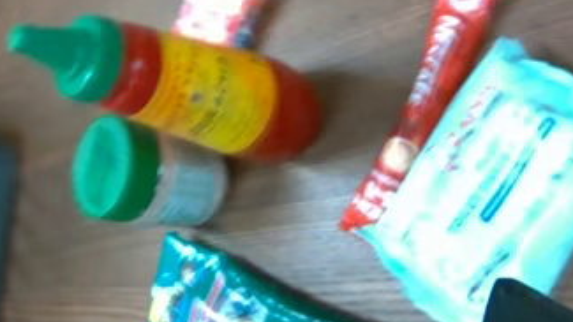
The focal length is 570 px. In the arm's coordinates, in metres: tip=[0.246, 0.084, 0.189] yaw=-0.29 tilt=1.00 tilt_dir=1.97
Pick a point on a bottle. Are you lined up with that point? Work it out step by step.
Bottle: pixel (215, 95)
Going straight down, the gripper lands at: (555, 276)
Gap right in the image ≈ -0.120 m
Gap up in the image ≈ 0.084 m
Image right, in the arm's axes = (cos(yaw), sin(yaw)) = (cos(-0.29), sin(-0.29)) = (0.958, -0.286)
Image up, in the arm's axes = (-sin(yaw), cos(yaw)) = (0.286, 0.958)
Move = gap right * image right + gap up * image up = -0.120 * (0.958, -0.286) + 0.084 * (0.286, 0.958) = (-0.091, 0.115) m
Goal = tip + move = (0.246, 0.084) + (-0.091, 0.115) = (0.155, 0.199) m
Distance to move = sqrt((-0.091)^2 + 0.115^2) = 0.147 m
Lined up (within 0.02 m)? 0.147 >= 0.02, so no
